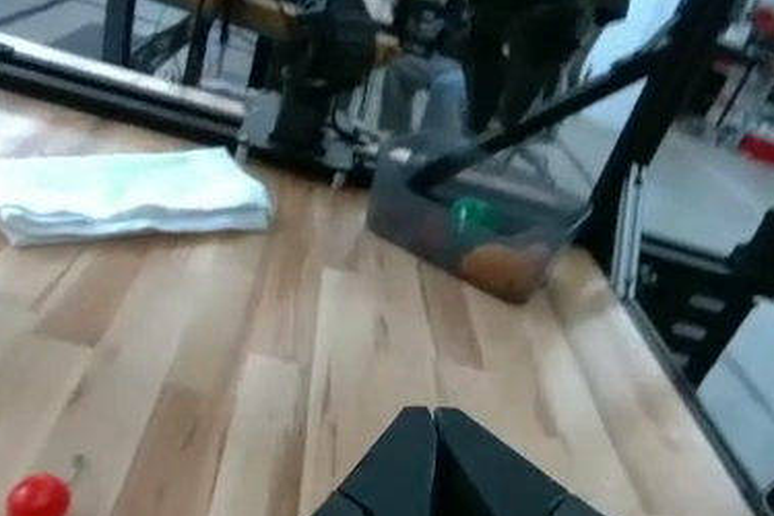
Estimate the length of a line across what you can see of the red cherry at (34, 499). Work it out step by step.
Real size ≈ 2.4 cm
Edge pixels: (13, 489), (65, 515)
Size in pixels = √((65 − 13)² + (515 − 489)²) = 58 px
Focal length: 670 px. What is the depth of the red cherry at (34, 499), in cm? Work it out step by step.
Depth = focal length × real size ÷ size in pixels = 670 × 2.4 ÷ 58 = 27.7 cm
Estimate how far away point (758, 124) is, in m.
4.84
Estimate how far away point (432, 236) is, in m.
0.64
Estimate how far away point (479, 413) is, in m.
0.47
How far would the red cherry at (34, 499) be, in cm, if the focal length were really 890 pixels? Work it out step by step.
Depth = focal length × real size ÷ size in pixels = 890 × 2.4 ÷ 58 = 36.8 cm
